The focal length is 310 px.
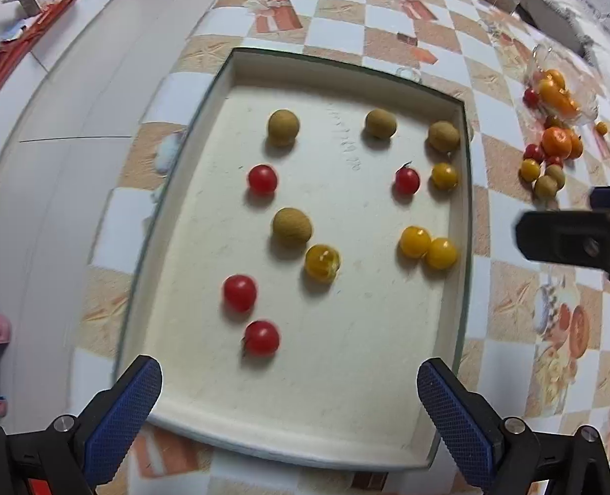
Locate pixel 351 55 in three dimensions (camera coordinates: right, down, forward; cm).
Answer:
(5.2, -20.3, 27.8)

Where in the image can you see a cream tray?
(325, 408)

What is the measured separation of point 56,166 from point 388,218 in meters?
1.193

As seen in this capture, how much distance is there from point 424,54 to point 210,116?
254 mm

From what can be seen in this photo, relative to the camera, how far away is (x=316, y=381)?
190 millimetres

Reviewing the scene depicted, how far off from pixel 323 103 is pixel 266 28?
0.454ft

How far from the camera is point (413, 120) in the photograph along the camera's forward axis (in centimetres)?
25.2

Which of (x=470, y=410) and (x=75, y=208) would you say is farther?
(x=75, y=208)

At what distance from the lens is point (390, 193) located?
229 mm

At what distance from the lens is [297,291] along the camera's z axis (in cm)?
20.4

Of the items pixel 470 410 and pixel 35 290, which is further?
pixel 35 290

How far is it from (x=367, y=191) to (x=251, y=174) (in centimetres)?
8.7

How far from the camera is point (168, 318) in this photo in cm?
19.4

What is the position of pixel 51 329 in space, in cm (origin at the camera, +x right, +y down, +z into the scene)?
(-79.7, 24.4, 70.2)

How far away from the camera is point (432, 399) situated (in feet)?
0.309

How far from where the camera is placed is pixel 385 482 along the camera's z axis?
0.565 ft

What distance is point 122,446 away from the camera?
0.219ft

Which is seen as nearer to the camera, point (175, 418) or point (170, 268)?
point (175, 418)
